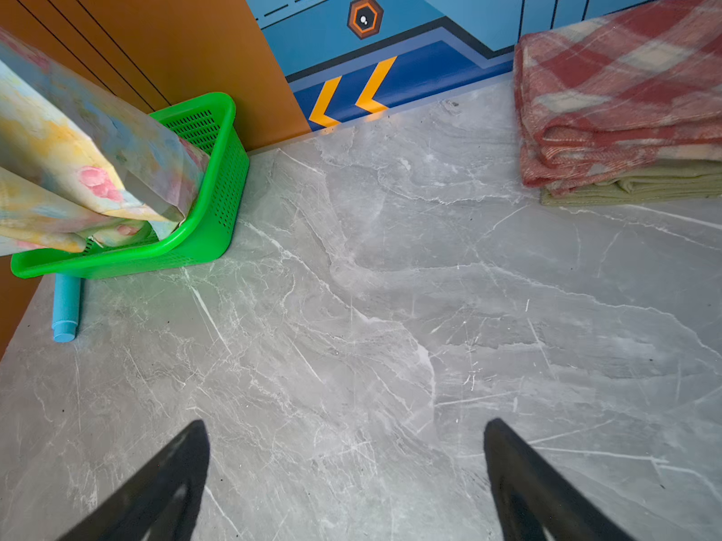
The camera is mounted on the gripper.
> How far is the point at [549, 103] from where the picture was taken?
300 mm
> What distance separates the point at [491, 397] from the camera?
271 mm
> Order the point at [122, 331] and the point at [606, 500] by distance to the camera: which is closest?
The point at [606, 500]
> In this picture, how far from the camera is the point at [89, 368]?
430 mm
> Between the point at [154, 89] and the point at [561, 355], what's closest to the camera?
The point at [561, 355]
